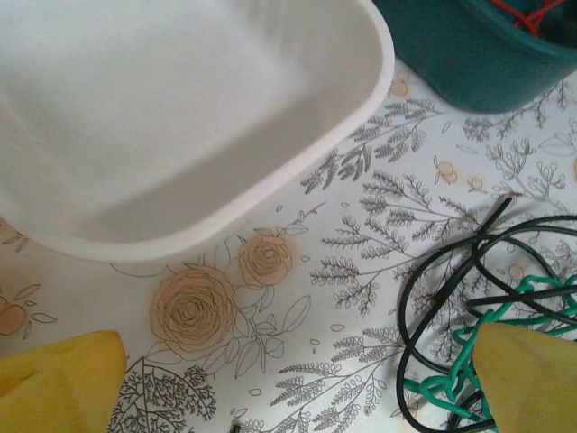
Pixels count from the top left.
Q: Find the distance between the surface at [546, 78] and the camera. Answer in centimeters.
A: Approximately 18.0 cm
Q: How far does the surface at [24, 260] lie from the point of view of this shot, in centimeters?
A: Approximately 16.1 cm
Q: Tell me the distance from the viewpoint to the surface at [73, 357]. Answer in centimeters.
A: Approximately 7.6 cm
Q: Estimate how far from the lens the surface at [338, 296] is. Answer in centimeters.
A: Approximately 17.5 cm
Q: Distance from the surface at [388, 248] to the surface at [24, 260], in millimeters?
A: Approximately 177 mm
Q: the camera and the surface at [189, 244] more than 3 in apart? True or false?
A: True
